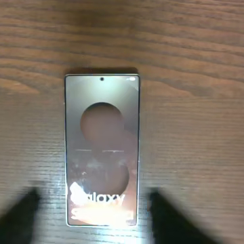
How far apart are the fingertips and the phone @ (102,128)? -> approx 13.6 centimetres
